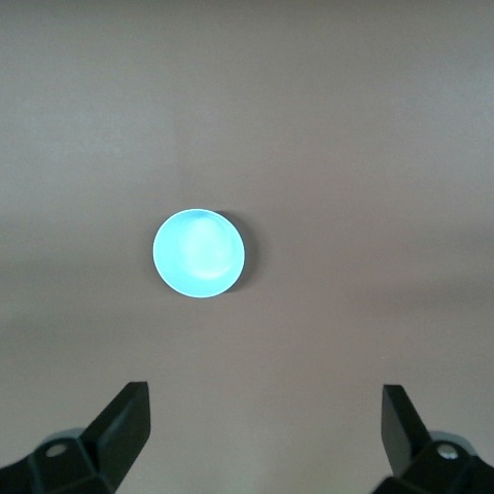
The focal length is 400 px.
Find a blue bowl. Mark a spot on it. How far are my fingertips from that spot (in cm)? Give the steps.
Where the fingertips would meet: pixel (269, 393), depth ≈ 16.4 cm
Blue bowl: pixel (198, 246), depth ≈ 56.0 cm
Ahead = object depth - fingertip depth = 56.0 - 16.4 = 39.6 cm
Right of the fingertips ≈ -12.7 cm
Down from the fingertips ≈ -6.3 cm
Total distance = sqrt(ahead^2 + right^2 + down^2) = sqrt(39.6^2 + (-12.7)^2 + (-6.3)^2) = 42.1 cm
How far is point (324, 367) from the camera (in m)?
0.588
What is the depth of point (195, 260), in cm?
56.4
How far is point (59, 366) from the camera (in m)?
0.596
